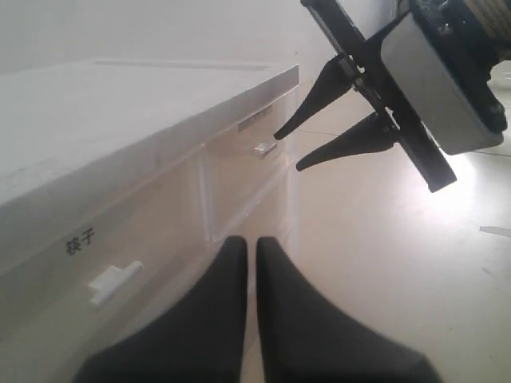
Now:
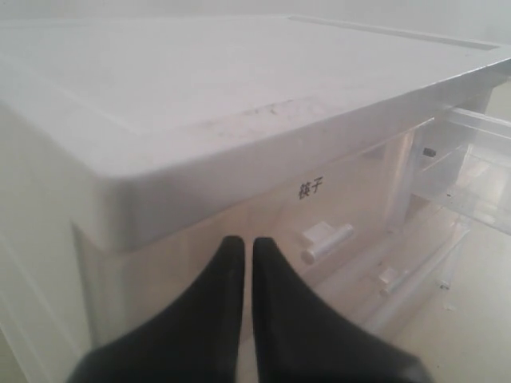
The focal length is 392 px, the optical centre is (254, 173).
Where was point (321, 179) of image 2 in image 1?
[91, 230]
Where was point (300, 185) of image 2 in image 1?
[65, 243]
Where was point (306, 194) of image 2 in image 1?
[78, 248]
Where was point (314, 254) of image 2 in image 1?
[99, 302]
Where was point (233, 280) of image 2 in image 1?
on the gripper
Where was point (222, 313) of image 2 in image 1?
on the gripper
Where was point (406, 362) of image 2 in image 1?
on the gripper
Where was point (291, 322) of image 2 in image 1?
on the gripper
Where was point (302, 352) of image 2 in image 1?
on the gripper
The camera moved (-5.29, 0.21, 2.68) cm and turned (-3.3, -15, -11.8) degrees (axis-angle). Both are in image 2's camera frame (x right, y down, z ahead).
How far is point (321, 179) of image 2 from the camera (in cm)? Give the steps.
Match in image 1: (91, 230)
Lens distortion: small
Corrected for the turn = (91, 230) rotated by (3.3, 15, 11.8) degrees = (197, 182)
Disparity in x = 197 - 321 = -124 px
Pixels from centre = 197 - 254 = -57 px
Depth = (focal length * move right - pixels from centre * move ahead) / disparity = (392 * (-5.29) - (-57) * 2.68) / (-124) = (-2073.68 - (-152.76)) / (-124) = -1920.92 / (-124) = 15.5 cm
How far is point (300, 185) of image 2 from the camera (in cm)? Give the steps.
Match in image 1: (65, 243)
Lens distortion: small
Corrected for the turn = (65, 243) rotated by (3.3, 15, 11.8) degrees = (173, 189)
Disparity in x = 173 - 300 = -127 px
Pixels from centre = 173 - 254 = -81 px
Depth = (focal length * move right - pixels from centre * move ahead) / disparity = (392 * (-5.29) - (-81) * 2.68) / (-127) = (-2073.68 - (-217.08)) / (-127) = -1856.6 / (-127) = 14.6 cm
